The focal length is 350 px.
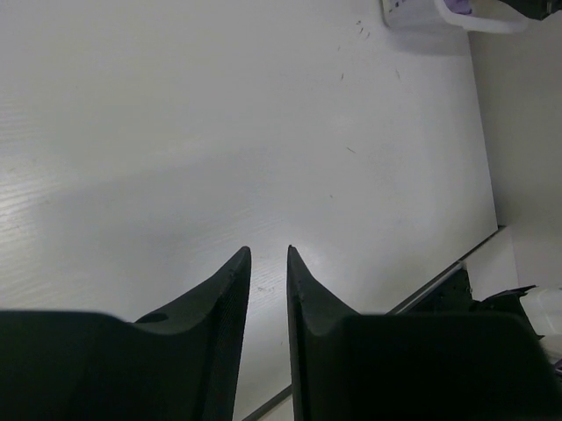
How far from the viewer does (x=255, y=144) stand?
0.377 meters

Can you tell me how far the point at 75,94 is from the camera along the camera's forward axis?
0.281m

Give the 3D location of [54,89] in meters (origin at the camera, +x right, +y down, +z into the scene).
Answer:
(-0.181, -0.099, 0.274)

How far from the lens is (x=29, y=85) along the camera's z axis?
26.4 centimetres

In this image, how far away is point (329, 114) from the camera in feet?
1.442

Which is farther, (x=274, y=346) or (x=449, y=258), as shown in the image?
(x=449, y=258)

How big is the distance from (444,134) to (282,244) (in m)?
0.379

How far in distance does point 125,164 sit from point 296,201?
19.1 centimetres

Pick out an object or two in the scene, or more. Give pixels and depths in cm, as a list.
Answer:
- basket [421,17]: 45.4 cm

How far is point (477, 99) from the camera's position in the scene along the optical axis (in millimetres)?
654

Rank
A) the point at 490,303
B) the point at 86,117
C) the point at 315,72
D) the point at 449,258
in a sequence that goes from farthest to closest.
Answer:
the point at 449,258 → the point at 490,303 → the point at 315,72 → the point at 86,117

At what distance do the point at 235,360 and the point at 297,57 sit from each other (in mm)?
379

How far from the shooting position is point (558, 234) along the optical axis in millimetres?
651

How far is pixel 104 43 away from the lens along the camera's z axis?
0.963 feet

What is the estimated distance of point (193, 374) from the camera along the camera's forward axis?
62 millimetres

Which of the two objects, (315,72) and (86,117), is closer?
(86,117)

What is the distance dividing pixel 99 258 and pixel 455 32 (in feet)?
2.050

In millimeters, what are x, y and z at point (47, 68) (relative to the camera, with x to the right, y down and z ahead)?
(-185, -115, 271)
